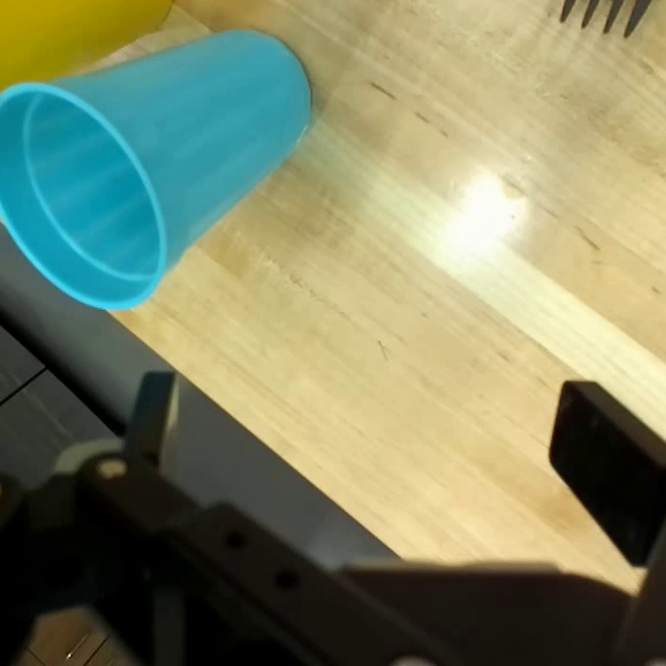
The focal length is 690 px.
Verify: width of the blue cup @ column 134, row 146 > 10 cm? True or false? false
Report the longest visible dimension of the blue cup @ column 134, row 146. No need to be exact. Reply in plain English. Around 12 cm long.
